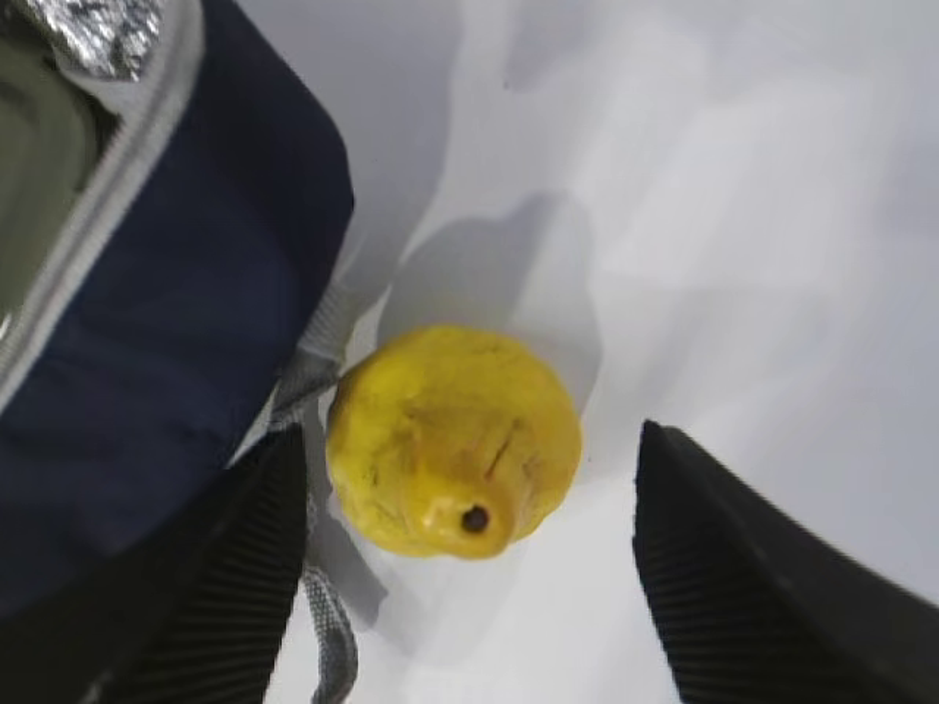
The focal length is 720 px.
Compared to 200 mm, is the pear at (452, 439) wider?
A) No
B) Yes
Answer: A)
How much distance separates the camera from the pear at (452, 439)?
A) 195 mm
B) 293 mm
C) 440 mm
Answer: A)
